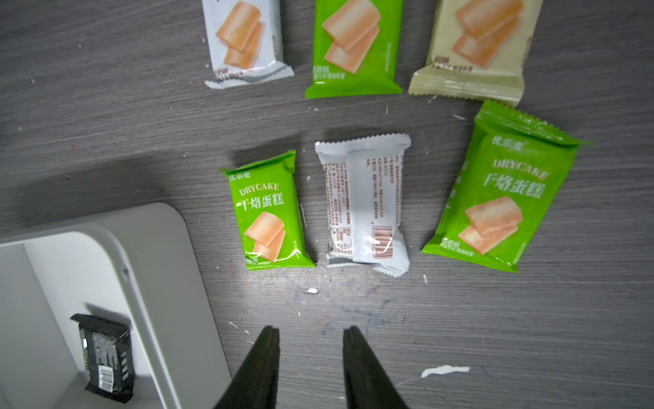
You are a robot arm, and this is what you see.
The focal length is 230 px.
<question>Between the surface at 71,24 and the surface at 125,364, which is at greater depth?</question>
<answer>The surface at 125,364</answer>
<question>distance from camera to the surface at 276,76?</question>
<answer>13.2 centimetres</answer>
<question>Which is the closer of the two, the surface at 352,230 or the surface at 174,261?</question>
<answer>The surface at 352,230</answer>
<question>From the camera, how far is the surface at 82,233?</question>
<answer>12.9 centimetres</answer>
<question>How far does the surface at 276,76 sit from the surface at 444,199?</question>
<answer>12.3 centimetres</answer>
<question>depth from camera for the surface at 444,199</question>
<answer>14.4 centimetres</answer>
